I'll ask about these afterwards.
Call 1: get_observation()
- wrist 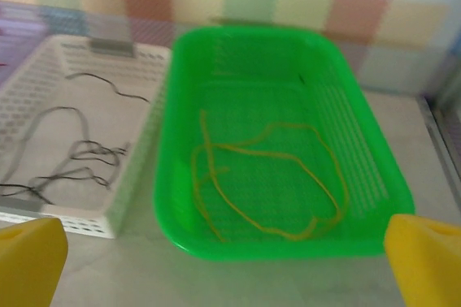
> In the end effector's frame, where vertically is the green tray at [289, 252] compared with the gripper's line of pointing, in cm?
down by 16.6
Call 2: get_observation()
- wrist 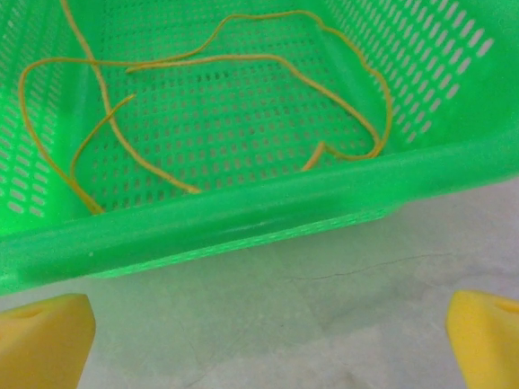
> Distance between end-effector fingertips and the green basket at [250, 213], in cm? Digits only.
2.6
